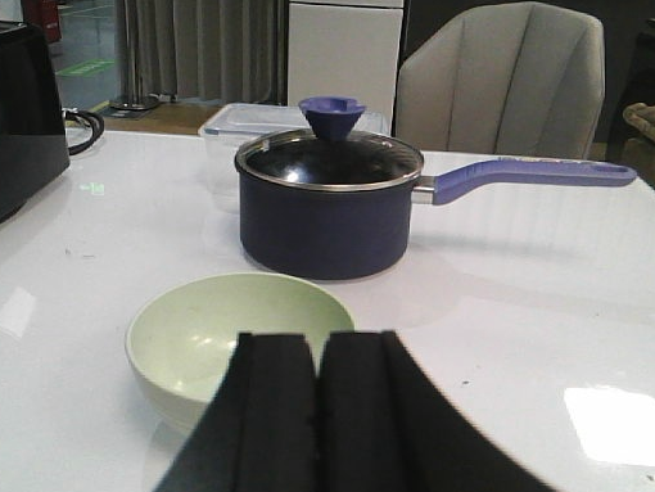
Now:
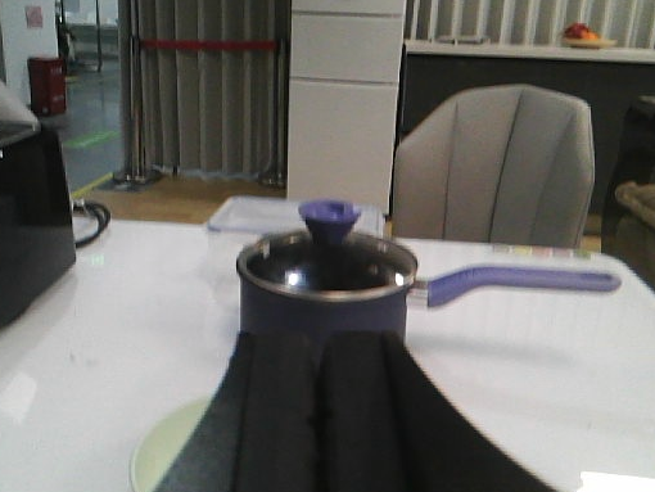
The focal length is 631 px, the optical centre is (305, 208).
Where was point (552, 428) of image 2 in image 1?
[558, 317]
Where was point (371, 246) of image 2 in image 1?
[376, 143]
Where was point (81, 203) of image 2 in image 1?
[74, 112]
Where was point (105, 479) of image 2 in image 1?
[103, 361]
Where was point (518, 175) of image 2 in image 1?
[525, 93]
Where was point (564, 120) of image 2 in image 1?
[575, 35]
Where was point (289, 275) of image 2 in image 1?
[290, 169]
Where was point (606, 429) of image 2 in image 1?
[613, 318]
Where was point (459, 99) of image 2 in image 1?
[466, 16]
